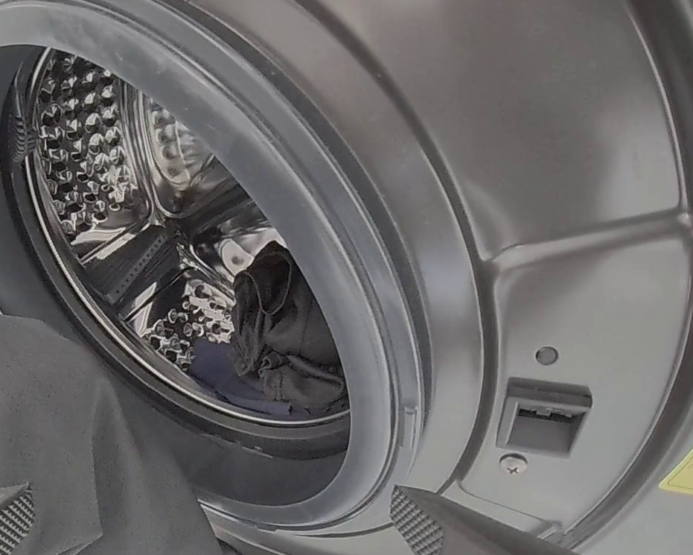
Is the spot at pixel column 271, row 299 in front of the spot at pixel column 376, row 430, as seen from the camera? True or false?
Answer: false
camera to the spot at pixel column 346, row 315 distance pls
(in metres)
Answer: 0.105
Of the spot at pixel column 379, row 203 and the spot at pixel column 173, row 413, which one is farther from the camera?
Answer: spot at pixel column 173, row 413
